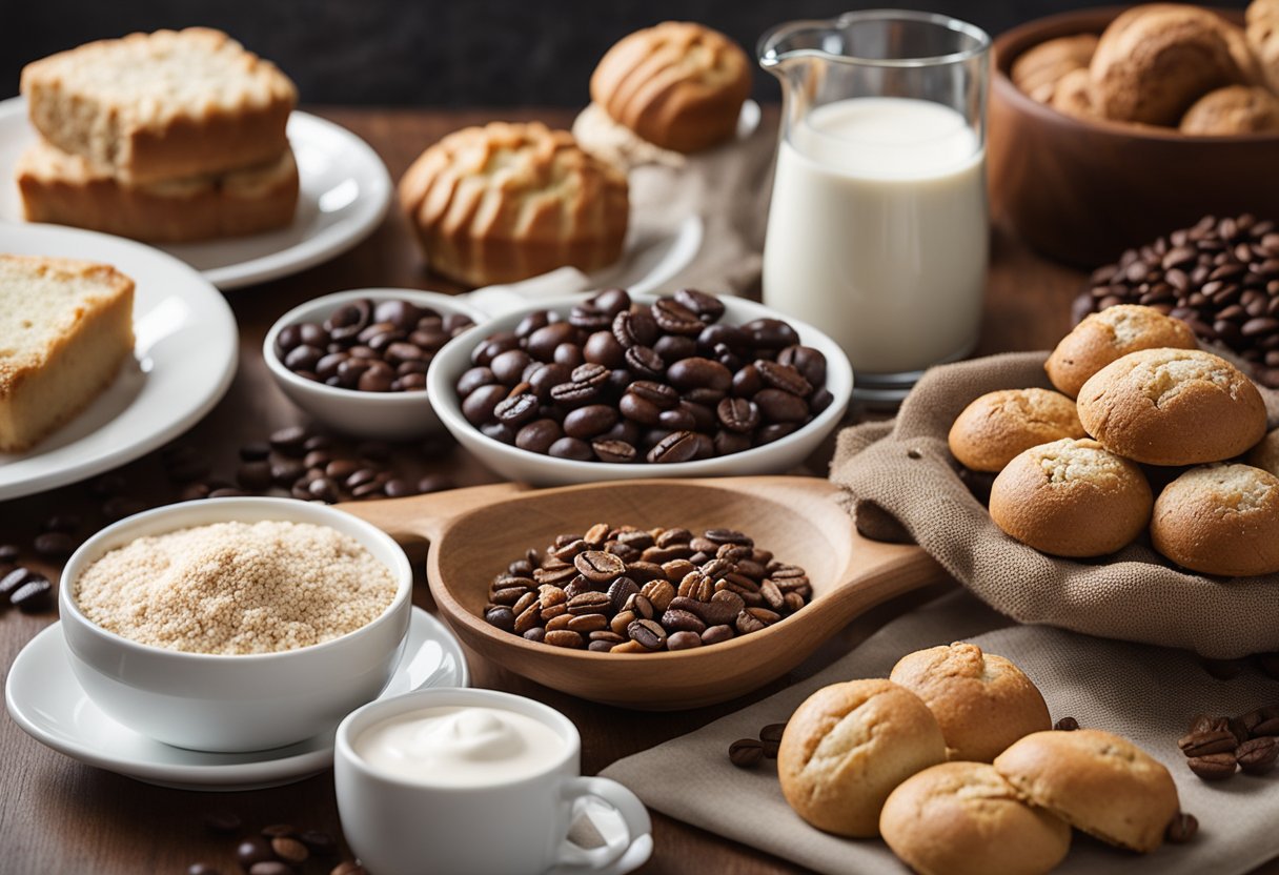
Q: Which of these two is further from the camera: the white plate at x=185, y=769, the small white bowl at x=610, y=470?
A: small white bowl
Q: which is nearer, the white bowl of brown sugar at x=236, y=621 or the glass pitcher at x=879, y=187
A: white bowl of brown sugar
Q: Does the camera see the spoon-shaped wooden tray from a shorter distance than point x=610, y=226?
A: yes
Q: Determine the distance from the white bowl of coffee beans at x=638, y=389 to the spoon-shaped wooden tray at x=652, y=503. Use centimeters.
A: 5.0
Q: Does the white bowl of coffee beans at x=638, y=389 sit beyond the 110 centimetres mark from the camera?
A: no
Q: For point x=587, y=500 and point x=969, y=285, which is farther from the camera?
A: point x=969, y=285
